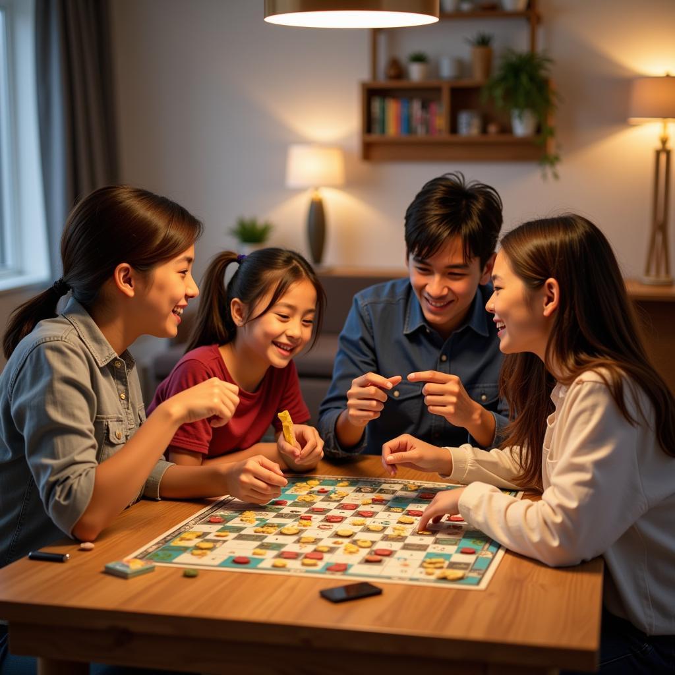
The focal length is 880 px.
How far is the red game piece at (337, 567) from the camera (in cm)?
124.5
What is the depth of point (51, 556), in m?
1.292
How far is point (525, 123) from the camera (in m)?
4.883
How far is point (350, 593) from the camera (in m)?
1.146
